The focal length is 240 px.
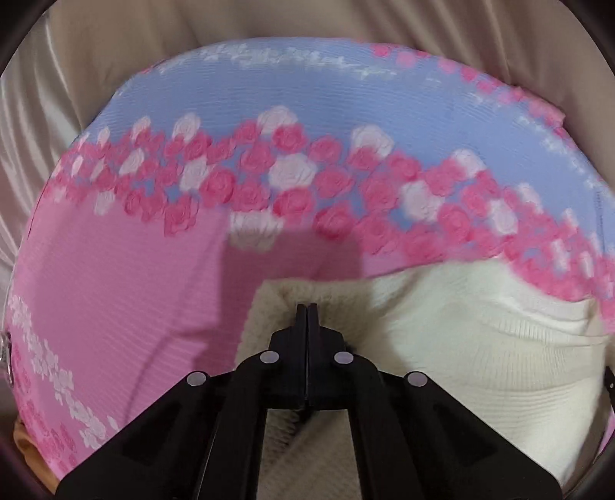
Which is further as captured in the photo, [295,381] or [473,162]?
[473,162]

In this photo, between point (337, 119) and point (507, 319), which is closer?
point (507, 319)

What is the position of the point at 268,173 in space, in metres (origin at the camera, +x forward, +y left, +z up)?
(0.185, 0.032, 0.064)

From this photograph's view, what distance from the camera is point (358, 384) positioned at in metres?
0.071

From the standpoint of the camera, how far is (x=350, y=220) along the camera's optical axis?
170 mm

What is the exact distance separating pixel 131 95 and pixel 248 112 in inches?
9.69

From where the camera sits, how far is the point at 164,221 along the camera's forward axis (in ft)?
0.587

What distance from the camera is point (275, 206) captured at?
0.175 m

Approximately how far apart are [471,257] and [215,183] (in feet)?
0.723

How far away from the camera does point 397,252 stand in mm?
161

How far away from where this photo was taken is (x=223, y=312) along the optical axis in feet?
0.491

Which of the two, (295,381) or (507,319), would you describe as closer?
(295,381)

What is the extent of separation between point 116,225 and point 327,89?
0.265 metres

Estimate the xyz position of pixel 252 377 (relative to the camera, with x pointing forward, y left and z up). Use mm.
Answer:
(74, 19, -44)

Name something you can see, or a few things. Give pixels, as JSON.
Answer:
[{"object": "cream knitted garment", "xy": [480, 346]}]

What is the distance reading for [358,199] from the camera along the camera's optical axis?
0.578 feet

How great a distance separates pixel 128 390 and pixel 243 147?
235 mm

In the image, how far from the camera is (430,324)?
142 mm
